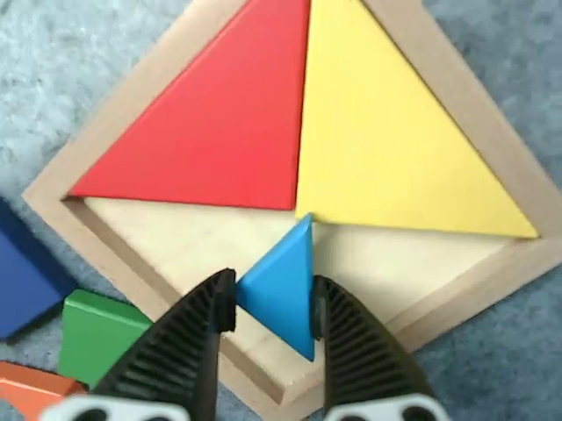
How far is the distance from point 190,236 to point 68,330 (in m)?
0.057

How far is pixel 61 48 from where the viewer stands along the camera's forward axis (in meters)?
0.113

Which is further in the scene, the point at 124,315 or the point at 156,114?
the point at 124,315

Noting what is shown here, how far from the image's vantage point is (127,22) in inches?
4.28

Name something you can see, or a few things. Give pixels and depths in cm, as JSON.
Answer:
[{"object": "small blue triangle", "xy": [283, 282], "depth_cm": 10.8}, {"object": "yellow triangle", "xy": [386, 149], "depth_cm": 10.3}, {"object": "red triangle", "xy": [220, 132], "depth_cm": 10.7}, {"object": "wooden tray", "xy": [136, 100], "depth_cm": 10.7}]

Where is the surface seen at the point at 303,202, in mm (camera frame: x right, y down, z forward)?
(4, -2, 110)

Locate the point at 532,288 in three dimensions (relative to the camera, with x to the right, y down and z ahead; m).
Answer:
(0.074, 0.024, 0.122)

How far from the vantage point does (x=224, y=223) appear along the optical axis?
12.3cm

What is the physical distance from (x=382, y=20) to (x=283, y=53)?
25mm

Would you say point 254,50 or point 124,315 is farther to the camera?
point 124,315

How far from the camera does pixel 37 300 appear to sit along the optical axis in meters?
0.134

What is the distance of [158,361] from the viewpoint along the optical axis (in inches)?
3.34

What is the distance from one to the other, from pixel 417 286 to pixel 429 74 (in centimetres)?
6.3

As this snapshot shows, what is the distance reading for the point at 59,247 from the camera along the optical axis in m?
0.137

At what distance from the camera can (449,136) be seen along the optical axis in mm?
100

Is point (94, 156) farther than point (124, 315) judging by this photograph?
No

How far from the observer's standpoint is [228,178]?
4.37 inches

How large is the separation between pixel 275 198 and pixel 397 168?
34 mm
